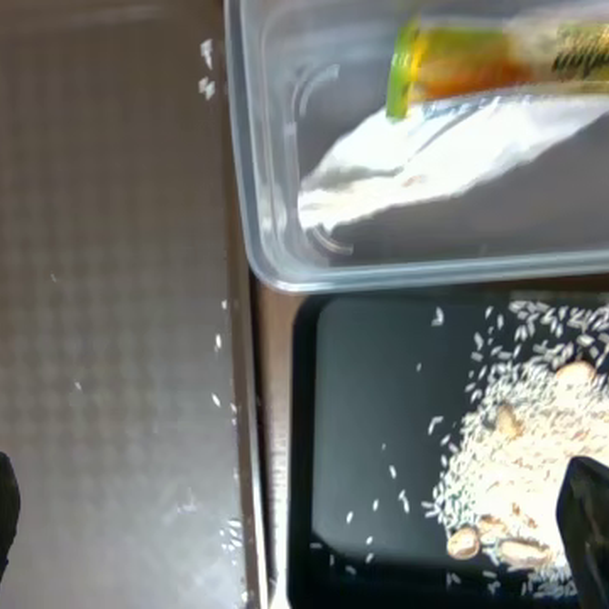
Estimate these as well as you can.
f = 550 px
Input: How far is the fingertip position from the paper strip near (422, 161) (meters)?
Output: About 0.228 meters straight-line.
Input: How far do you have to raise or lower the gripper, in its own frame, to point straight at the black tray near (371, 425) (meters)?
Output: It's 0.124 meters down in the gripper's frame.
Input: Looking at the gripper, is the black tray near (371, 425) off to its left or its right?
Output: Right, that's it.
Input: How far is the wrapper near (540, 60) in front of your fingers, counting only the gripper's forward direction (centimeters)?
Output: 20.5 centimeters from the fingertips.
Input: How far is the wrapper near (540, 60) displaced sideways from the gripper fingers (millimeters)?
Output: My estimate is 119 millimeters to the right.
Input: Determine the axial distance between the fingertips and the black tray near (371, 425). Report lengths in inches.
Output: About 7.3 inches along the axis.
